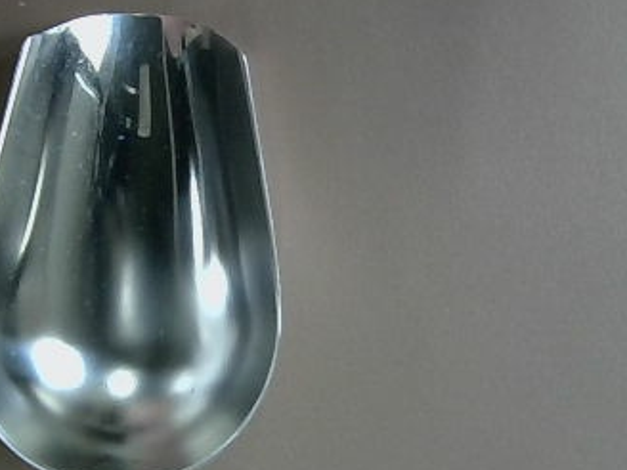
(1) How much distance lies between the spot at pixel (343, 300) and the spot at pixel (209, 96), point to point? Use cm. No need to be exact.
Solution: Approx. 9 cm
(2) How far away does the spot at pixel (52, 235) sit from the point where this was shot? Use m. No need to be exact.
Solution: Approx. 0.27 m
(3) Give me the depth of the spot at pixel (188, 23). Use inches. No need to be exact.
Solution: Approx. 11 in
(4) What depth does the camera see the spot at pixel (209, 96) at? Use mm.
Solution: Approx. 277 mm
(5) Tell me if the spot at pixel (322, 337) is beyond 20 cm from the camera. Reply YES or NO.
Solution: YES
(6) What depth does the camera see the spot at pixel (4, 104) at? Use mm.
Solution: Approx. 291 mm
